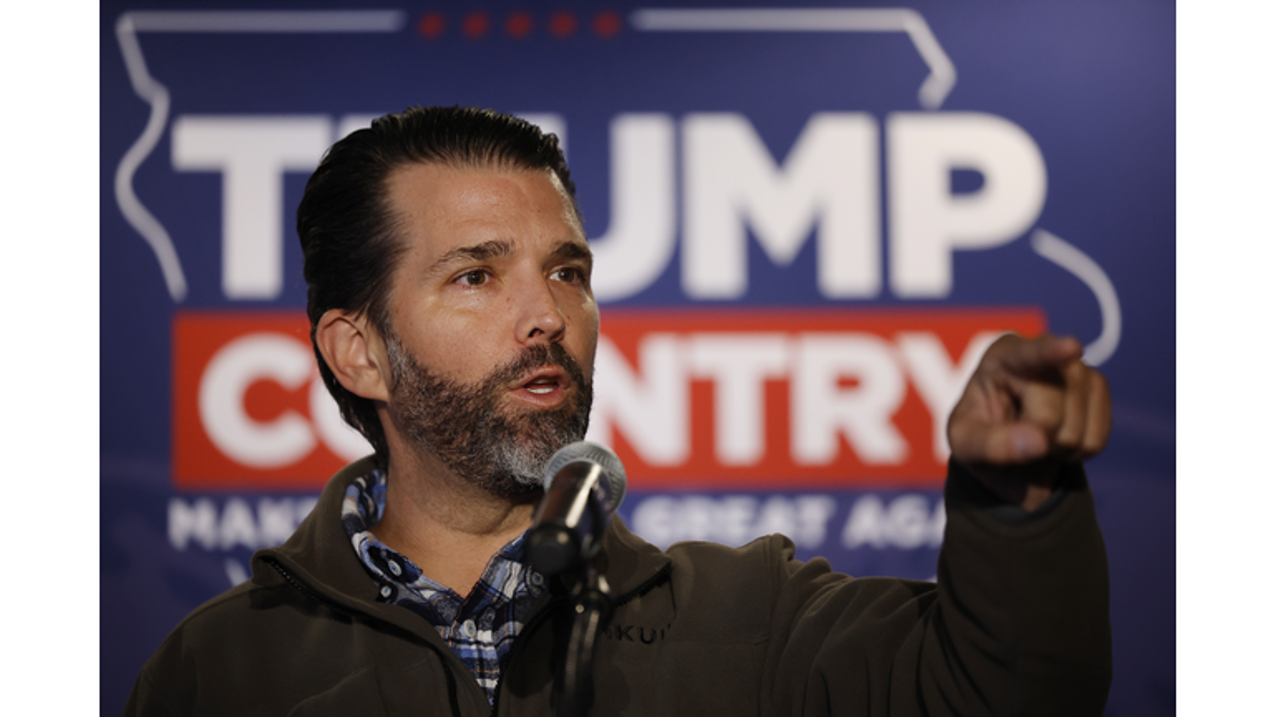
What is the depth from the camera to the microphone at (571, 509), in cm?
230.8
